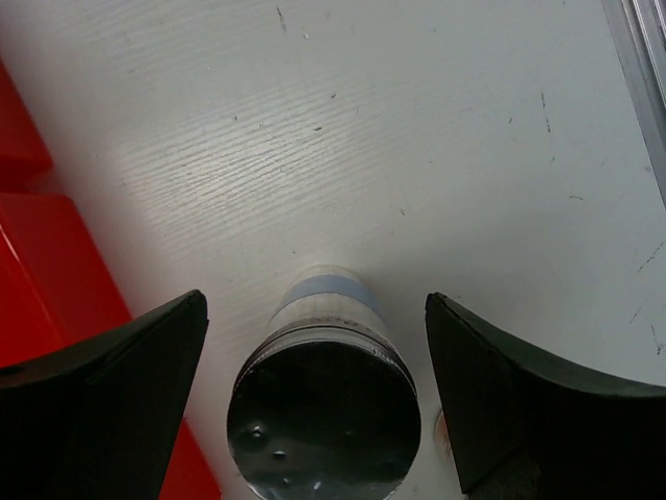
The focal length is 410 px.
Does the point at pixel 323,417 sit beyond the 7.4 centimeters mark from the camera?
Yes

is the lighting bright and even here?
not really, it's fairly dim, with a soft glare on the upper left of the surface and darker areas elsewhere.

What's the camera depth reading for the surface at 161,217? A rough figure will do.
26 centimeters

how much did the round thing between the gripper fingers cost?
can't tell, there's no price shown anywhere in the photo.

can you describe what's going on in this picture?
a gripper with two dark fingers is over a pale, scratched surface, with a round, dark-topped object between the fingers. there's something bright red along the left side and a metallic strip in the top right corner. a small part of another object peeks out next to the right finger.

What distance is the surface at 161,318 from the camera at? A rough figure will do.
11 centimeters

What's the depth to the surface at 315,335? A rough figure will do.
12 centimeters

